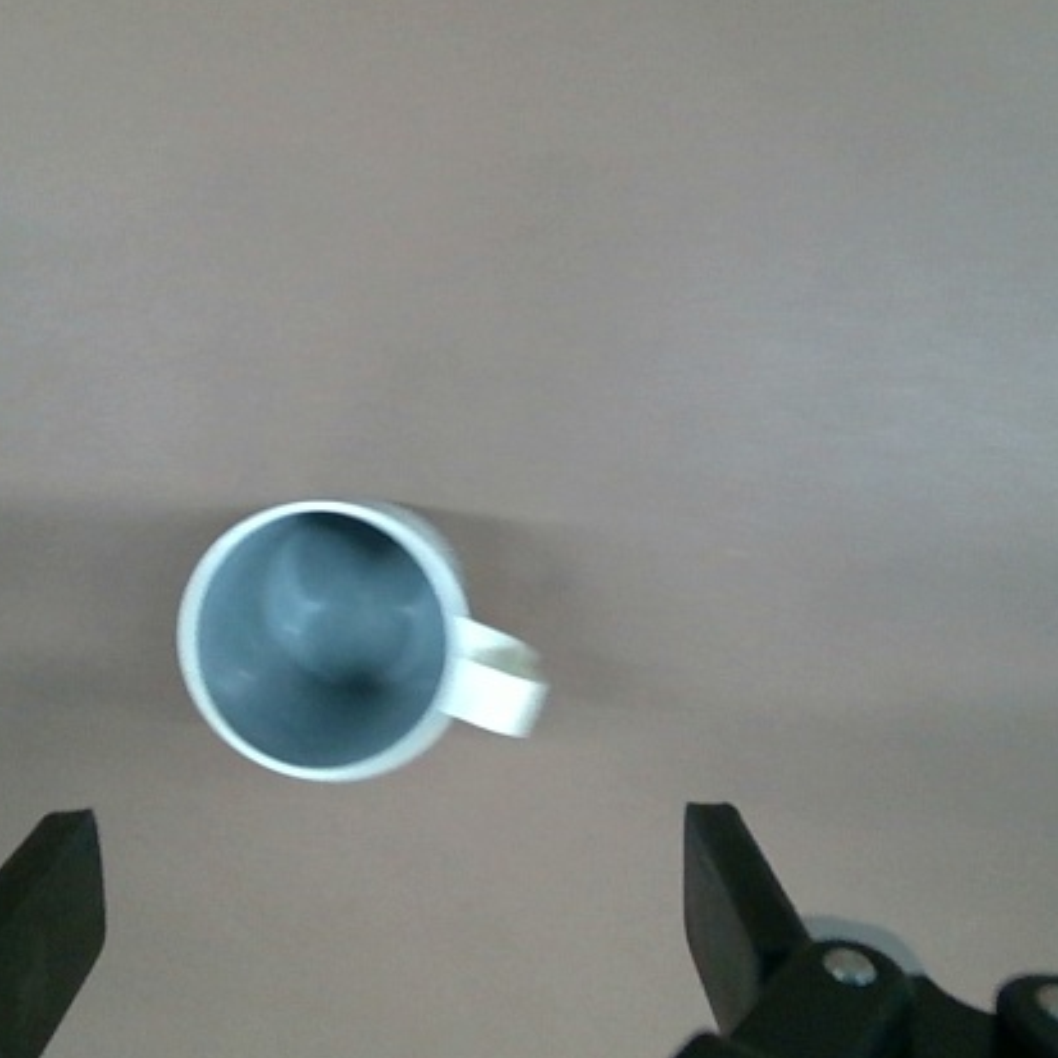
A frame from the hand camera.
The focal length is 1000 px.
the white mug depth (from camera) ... 38 cm.
